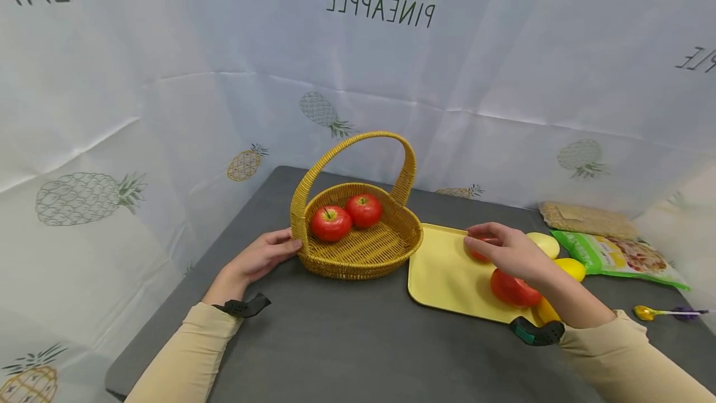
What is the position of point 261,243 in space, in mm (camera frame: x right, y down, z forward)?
(-170, 82, 451)

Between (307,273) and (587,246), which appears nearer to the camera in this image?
(307,273)

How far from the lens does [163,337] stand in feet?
1.286

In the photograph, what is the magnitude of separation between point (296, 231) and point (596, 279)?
25.41 inches

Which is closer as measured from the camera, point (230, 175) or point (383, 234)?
point (383, 234)

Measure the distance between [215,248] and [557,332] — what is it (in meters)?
0.585

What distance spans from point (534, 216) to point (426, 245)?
14.28 inches

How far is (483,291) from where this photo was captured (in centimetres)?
50.7

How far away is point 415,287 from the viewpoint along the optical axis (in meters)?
0.496

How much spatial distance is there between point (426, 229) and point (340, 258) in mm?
229

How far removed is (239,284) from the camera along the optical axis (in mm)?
424

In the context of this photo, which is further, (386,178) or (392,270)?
(386,178)

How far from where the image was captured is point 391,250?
566 mm

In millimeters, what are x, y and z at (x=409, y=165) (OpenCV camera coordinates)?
(100, -78, 504)

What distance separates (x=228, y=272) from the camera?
0.417m

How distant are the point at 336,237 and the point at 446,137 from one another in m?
0.364

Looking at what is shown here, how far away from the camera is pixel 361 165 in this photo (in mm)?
721

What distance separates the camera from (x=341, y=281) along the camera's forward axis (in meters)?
0.510

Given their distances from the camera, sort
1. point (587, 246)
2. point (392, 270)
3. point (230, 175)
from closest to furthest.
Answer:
point (392, 270)
point (587, 246)
point (230, 175)

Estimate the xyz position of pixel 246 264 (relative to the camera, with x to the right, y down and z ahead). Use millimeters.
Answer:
(-183, 115, 419)

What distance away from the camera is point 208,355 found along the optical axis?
0.341 m

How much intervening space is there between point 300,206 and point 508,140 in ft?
1.681

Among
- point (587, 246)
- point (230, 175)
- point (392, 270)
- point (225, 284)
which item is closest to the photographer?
point (225, 284)
